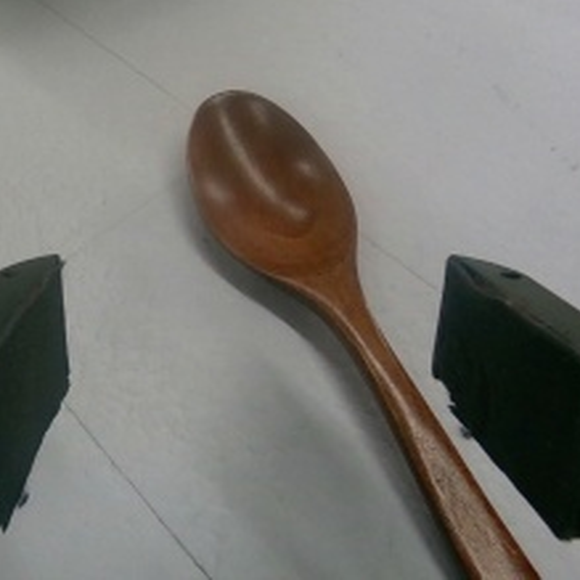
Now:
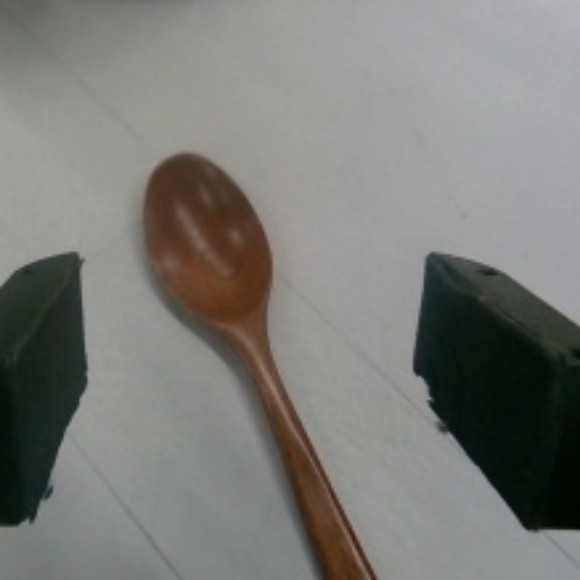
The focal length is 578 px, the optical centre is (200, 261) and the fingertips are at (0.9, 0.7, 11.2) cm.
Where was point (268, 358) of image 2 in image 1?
[366, 321]
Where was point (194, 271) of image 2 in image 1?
[256, 223]
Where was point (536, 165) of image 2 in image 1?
out of view
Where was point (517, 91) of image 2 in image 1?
out of view
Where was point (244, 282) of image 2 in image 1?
[321, 234]
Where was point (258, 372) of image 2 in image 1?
[353, 340]
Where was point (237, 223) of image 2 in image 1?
[307, 168]
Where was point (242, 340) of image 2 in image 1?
[325, 301]
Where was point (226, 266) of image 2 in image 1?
[299, 210]
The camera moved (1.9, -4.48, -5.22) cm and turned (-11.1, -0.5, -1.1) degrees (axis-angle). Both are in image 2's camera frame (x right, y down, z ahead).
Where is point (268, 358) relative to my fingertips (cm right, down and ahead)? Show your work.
Match in image 1: (366, 321)
Lens distortion: small
Without the rotation = (366, 321) rotated by (11.1, 0.5, 1.1) degrees = (371, 212)
Disparity in y = 212 - 358 = -146 px
Pixels from centre = 212 - 261 = -49 px
Depth = (focal length * move down - pixels from centre * move ahead) / disparity = (578 * (-4.48) - (-49) * (-5.22)) / (-146) = (-2589.44 - 255.78) / (-146) = -2845.22 / (-146) = 19.5 cm
Right of the camera = (x - centre x) * depth / focal length = (268 - 200) * 19.5 / 578 = 2.3 cm
Down from the camera = (y - centre y) * depth / focal length = (358 - 261) * 19.5 / 578 = 3.3 cm
Offset = (right, down, depth) - fingertips = (2.3, 3.3, 19.5) - (0.9, 0.7, 11.2) = (1.4, 2.6, 8.3) cm
Would closing now pinch that exact spot? no
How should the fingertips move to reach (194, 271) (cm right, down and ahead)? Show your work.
Match in image 1: (256, 223)
Lens distortion: small
Without the rotation = (256, 223) rotated by (11.1, 0.5, 1.1) degrees = (265, 109)
Disparity in y = 109 - 271 = -162 px
Pixels from centre = 109 - 261 = -152 px
Depth = (focal length * move down - pixels from centre * move ahead) / disparity = (578 * (-4.48) - (-152) * (-5.22)) / (-162) = (-2589.44 - 793.44) / (-162) = -3382.88 / (-162) = 20.9 cm
Right of the camera = (x - centre x) * depth / focal length = (194 - 200) * 20.9 / 578 = -0.2 cm
Down from the camera = (y - centre y) * depth / focal length = (271 - 261) * 20.9 / 578 = 0.4 cm
Offset = (right, down, depth) - fingertips = (-0.2, 0.4, 20.9) - (0.9, 0.7, 11.2) = (-1.1, -0.3, 9.7) cm
Would closing now pinch that exact spot? no
